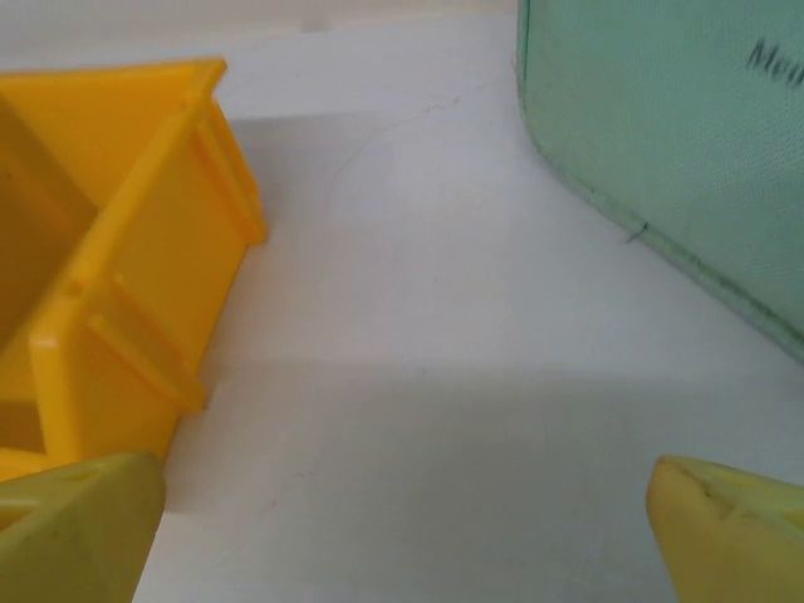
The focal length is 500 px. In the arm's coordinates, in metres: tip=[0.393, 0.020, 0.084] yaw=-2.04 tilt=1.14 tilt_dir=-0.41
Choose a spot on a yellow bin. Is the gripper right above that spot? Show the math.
Yellow bin: pixel (130, 204)
Going straight down, the gripper lands at: (435, 556)
Offset right in the image ≈ -0.085 m
Offset up in the image ≈ 0.086 m
Image right, in the arm's axes = (cos(yaw), sin(yaw)) = (cos(-2.04), sin(-2.04)) = (-0.452, -0.892)
Image up, in the arm's axes = (-sin(yaw), cos(yaw)) = (0.892, -0.452)
Move = offset right * image right + offset up * image up = -0.085 * (-0.452, -0.892) + 0.086 * (0.892, -0.452) = (0.115, 0.037) m
Target = tip + move = (0.393, 0.020) + (0.115, 0.037) = (0.508, 0.057) m
Length of the move = sqrt(0.115^2 + 0.037^2) = 0.121 m
Lined up (within 0.02 m)? 0.121 >= 0.02, so no
